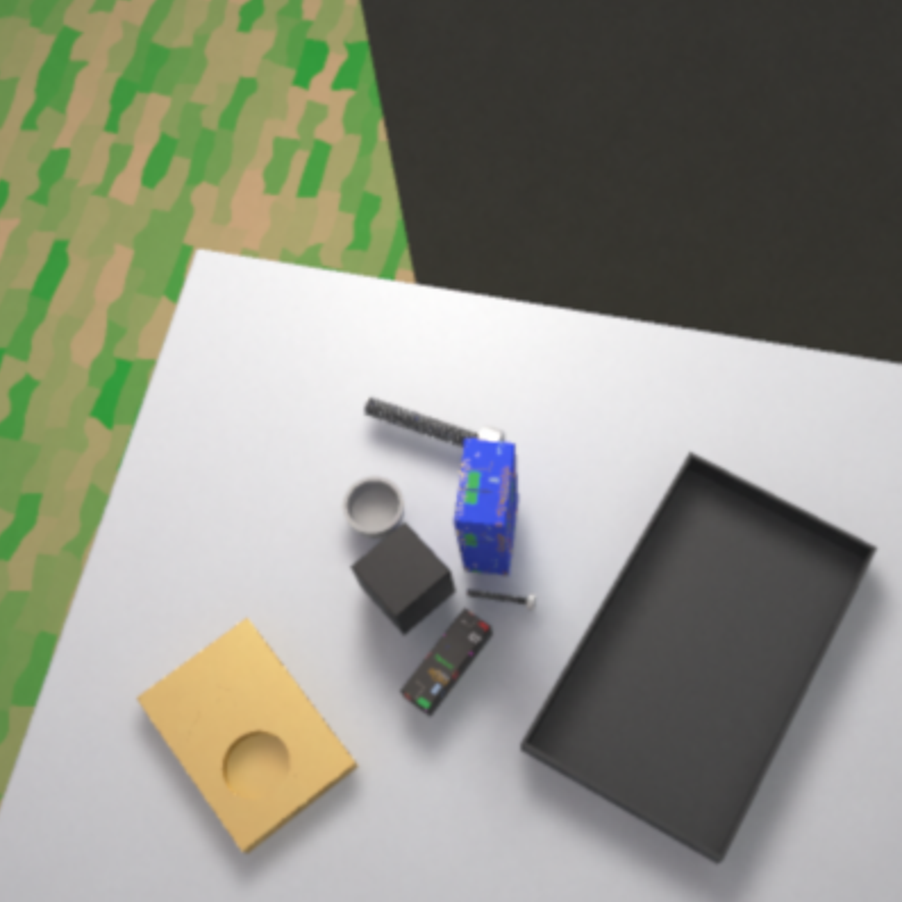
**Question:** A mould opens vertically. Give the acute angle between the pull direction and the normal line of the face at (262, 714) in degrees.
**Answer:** 0°

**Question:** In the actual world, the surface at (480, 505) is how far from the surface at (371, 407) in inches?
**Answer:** 4.9 inches

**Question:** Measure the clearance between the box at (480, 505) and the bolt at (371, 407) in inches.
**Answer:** 0.5 inches

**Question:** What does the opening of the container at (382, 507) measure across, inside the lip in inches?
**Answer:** 1.1 inches

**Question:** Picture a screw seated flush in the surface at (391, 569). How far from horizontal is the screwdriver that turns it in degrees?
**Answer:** 90°

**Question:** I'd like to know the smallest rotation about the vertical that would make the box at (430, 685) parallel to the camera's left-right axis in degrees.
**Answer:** 52°

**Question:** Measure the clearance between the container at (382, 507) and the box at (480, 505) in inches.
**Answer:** 1.4 inches

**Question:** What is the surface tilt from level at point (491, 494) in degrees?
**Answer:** 0°

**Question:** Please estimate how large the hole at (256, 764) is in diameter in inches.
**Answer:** 1.3 inches

